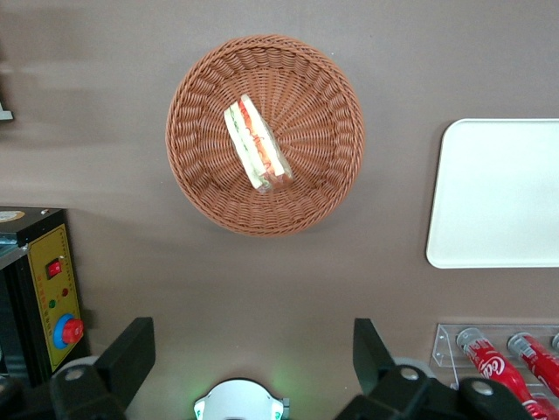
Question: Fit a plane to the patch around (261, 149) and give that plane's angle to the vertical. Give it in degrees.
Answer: 53°

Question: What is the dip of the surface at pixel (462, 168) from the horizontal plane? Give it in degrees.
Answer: 0°

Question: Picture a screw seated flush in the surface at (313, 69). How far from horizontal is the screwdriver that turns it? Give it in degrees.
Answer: 28°

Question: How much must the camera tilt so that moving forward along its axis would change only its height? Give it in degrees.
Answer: 17°

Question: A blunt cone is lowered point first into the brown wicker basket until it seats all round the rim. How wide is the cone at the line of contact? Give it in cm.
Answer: 27.6 cm

